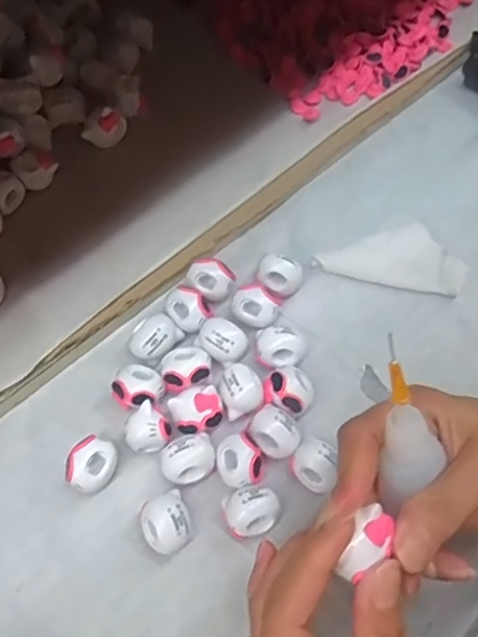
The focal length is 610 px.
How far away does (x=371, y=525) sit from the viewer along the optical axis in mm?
210

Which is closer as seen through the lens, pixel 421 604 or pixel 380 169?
pixel 421 604

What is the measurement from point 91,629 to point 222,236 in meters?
0.203

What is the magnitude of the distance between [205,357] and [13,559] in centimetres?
12.8

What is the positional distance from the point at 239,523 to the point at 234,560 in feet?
0.066

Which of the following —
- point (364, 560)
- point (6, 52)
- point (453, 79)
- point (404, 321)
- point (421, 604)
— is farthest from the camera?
point (453, 79)

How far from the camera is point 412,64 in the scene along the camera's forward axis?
388 mm

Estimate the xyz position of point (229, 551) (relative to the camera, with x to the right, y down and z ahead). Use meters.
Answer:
(-0.005, 0.108, 0.287)

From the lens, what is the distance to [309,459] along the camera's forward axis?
0.287m

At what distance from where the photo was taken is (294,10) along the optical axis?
407 mm

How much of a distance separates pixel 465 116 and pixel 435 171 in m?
0.054

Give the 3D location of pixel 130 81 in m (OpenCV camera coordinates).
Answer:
(-0.065, -0.143, 0.370)

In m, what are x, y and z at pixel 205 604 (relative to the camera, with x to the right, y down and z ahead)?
(-0.015, 0.128, 0.278)

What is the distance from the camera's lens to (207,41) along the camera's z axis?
40.2 centimetres

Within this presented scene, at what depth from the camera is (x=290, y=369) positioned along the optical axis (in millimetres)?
310

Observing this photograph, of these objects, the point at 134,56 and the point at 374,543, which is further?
the point at 134,56

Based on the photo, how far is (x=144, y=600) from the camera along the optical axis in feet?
0.920

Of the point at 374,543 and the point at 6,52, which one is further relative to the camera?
the point at 6,52

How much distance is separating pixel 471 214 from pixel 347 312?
0.339 feet

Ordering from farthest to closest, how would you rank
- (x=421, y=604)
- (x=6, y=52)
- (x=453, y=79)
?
(x=453, y=79)
(x=6, y=52)
(x=421, y=604)

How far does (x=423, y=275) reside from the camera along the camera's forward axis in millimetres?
341

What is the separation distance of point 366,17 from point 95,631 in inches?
15.05

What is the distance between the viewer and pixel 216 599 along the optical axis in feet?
0.914
